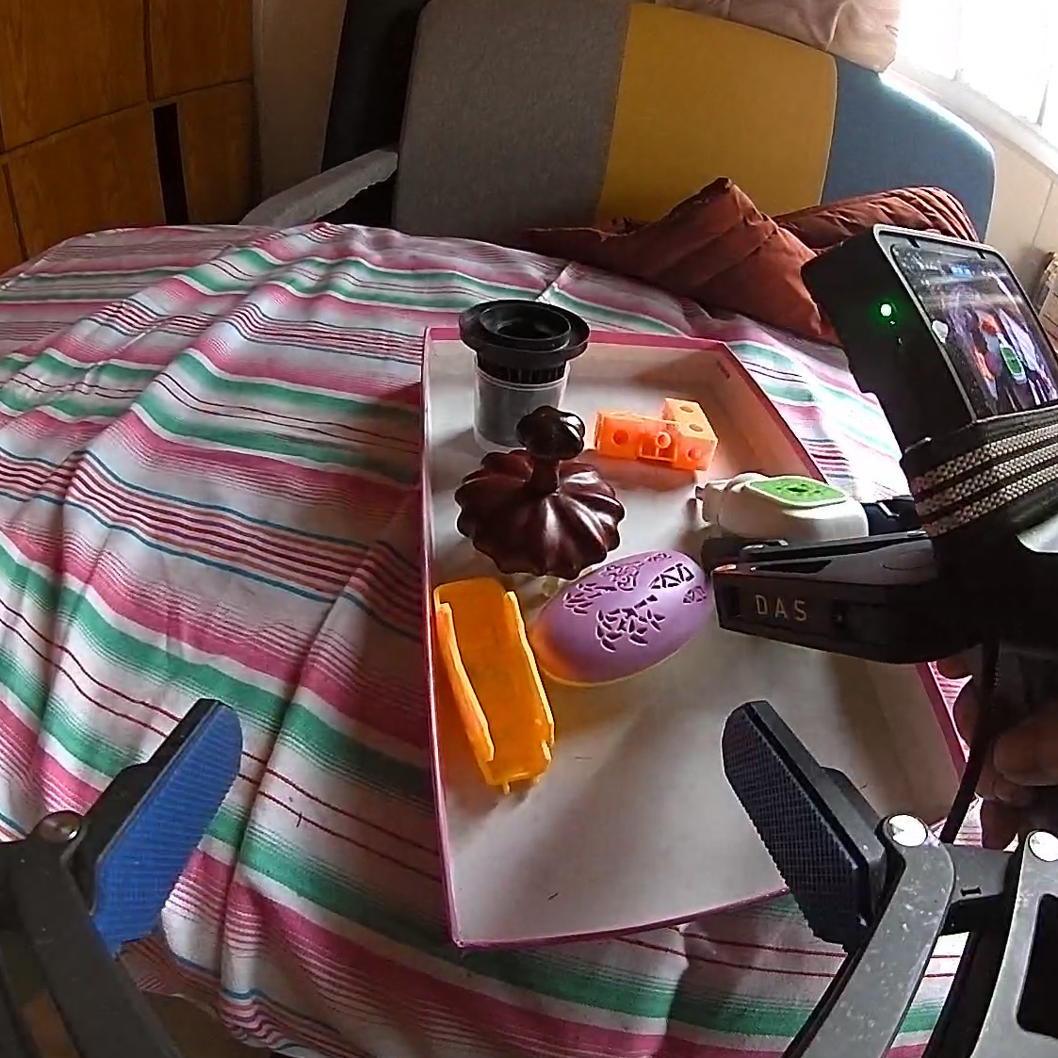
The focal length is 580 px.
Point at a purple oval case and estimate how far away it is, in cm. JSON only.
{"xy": [639, 608], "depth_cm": 18.8}
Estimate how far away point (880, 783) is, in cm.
16.8
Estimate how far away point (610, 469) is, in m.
0.279
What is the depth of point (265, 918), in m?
0.136
